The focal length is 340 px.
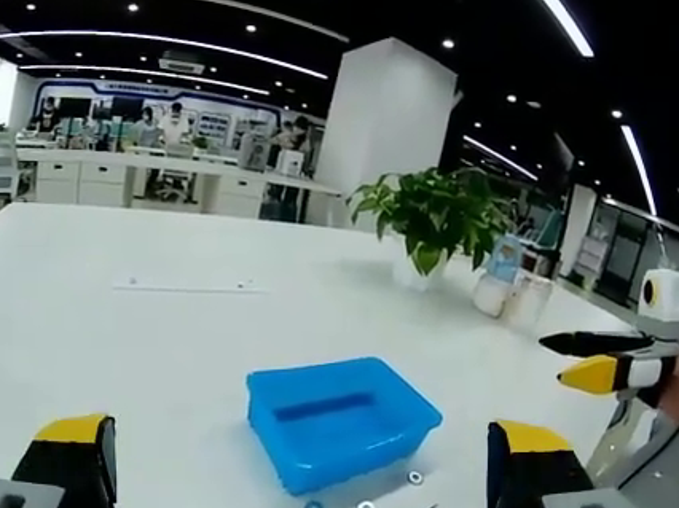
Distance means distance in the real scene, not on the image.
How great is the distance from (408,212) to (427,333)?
29.1 centimetres

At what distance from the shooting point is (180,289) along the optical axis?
519mm

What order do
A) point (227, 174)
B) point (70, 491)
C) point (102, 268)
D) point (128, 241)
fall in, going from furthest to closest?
point (227, 174) → point (128, 241) → point (102, 268) → point (70, 491)

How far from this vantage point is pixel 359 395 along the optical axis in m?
0.38

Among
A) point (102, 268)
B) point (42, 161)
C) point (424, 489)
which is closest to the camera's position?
point (424, 489)

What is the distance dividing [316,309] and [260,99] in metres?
5.26

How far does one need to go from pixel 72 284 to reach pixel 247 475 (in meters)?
0.42

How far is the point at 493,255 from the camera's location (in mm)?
776

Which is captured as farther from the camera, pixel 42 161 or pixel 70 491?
pixel 42 161

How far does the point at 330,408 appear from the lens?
13.48 inches

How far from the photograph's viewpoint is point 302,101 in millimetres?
5020

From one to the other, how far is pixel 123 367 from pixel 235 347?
5.91 inches

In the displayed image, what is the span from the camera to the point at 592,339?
0.26 meters

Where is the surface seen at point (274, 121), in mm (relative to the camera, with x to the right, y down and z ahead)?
(-1032, -2197, 5190)

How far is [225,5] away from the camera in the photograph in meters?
2.89

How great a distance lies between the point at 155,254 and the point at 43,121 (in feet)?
16.07

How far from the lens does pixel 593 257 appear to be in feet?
14.28

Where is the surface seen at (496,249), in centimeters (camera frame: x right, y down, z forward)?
(39.0, -1.3, 77.0)

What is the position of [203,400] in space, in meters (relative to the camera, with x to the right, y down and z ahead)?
(-0.138, 0.153, 0.304)

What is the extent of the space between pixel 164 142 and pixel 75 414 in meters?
4.89

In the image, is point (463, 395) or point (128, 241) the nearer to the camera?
point (463, 395)

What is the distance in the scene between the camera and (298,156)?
3.33 m
